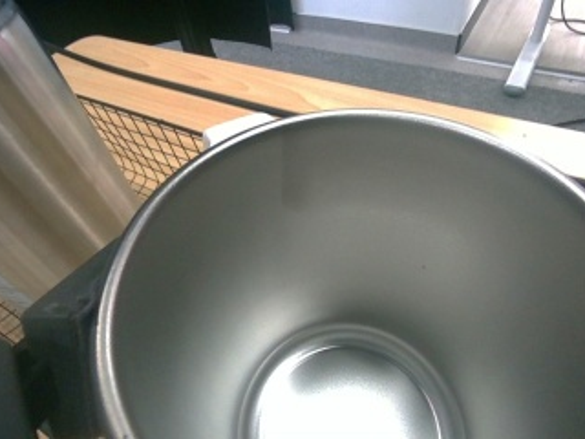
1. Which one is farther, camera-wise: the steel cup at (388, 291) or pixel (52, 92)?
pixel (52, 92)
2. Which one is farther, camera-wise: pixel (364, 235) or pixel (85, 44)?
pixel (85, 44)
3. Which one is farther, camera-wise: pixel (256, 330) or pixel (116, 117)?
pixel (116, 117)
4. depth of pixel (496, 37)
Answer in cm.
166.9 centimetres
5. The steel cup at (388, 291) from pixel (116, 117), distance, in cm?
36.9 centimetres
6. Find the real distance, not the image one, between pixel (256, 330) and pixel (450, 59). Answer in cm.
184.1 centimetres
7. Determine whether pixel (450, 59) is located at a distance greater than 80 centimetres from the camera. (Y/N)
Y
